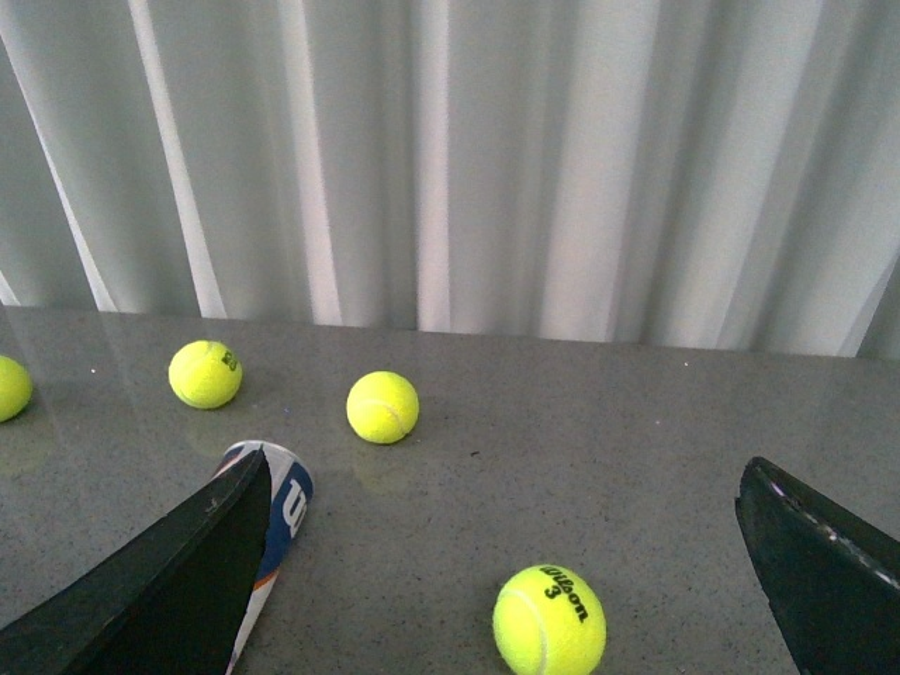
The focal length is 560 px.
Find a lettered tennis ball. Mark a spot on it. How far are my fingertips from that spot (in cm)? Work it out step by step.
Where the fingertips would meet: pixel (494, 470), depth ≈ 10.0 cm
Lettered tennis ball: pixel (549, 612), depth ≈ 31.1 cm
Ahead = object depth - fingertip depth = 31.1 - 10.0 = 21.1 cm
Right of the fingertips ≈ 4.7 cm
Down from the fingertips ≈ 12.7 cm
Total distance = √(ahead² + right² + down²) = √(21.1² + 4.7² + 12.7²) = 25.1 cm
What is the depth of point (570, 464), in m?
0.51
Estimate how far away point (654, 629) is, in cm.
37.4
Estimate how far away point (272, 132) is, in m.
0.64
